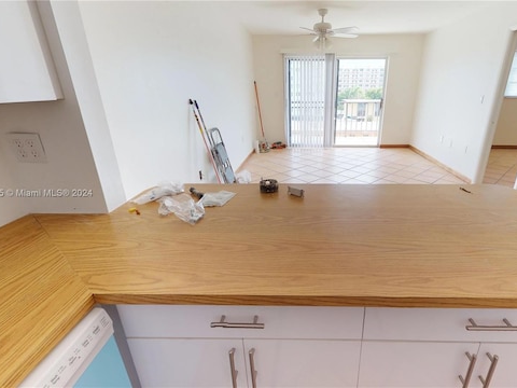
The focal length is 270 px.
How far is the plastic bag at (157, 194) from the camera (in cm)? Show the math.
Edges: (130, 200), (183, 184)
Actual size ≈ 23.9 cm
Size in pixels = √((183 - 130)² + (200 - 184)²) = 55 px
Depth = focal length × actual size / size in pixels = 270 × 23.9 / 55 = 117.3 cm
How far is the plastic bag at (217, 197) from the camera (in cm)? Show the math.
Edges: (199, 200), (235, 195)
Actual size ≈ 15.2 cm
Size in pixels = √((235 - 199)² + (200 - 195)²) = 36 px
Depth = focal length × actual size / size in pixels = 270 × 15.2 / 36 = 114.0 cm
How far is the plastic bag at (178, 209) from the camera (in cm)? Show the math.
Edges: (159, 200), (204, 213)
Actual size ≈ 17.6 cm
Size in pixels = √((204 - 159)² + (213 - 200)²) = 47 px
Depth = focal length × actual size / size in pixels = 270 × 17.6 / 47 = 101.1 cm
